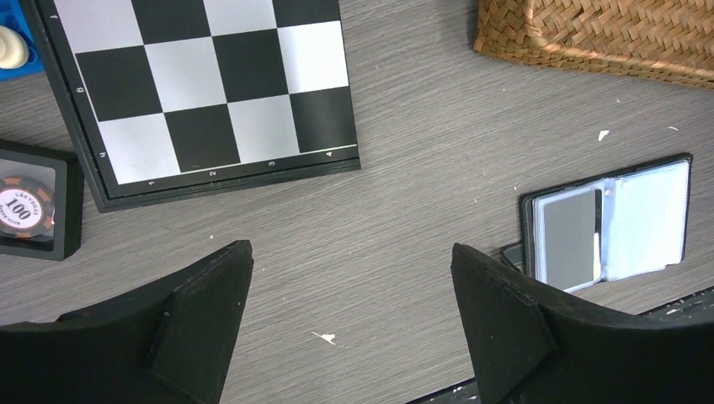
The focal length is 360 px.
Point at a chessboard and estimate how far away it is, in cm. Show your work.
Pixel: (201, 84)
Endpoints: (60, 106), (346, 69)
Apparent size = sqrt((346 - 60)^2 + (106 - 69)^2) = 288 px
Physical size ≈ 15.8 cm
Depth = focal length * physical size / apparent size = 360 * 15.8 / 288 = 19.8 cm
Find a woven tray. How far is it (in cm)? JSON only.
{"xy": [641, 38], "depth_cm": 27.2}
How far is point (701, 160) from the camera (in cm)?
31.5
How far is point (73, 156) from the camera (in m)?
0.230
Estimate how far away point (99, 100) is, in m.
0.198
